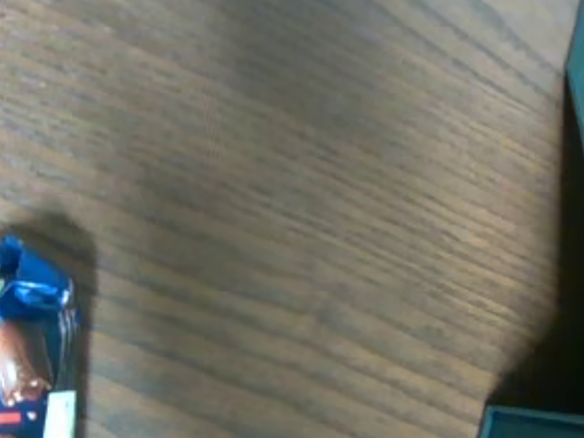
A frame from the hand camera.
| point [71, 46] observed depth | 236 millimeters. |
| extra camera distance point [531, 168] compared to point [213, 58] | 46 millimeters. |
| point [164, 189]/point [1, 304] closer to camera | Point [1, 304]. |
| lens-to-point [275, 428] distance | 239 millimeters. |
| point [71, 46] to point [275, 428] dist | 150 millimeters. |
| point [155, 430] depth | 224 millimeters. |
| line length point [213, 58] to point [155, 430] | 134 millimeters. |
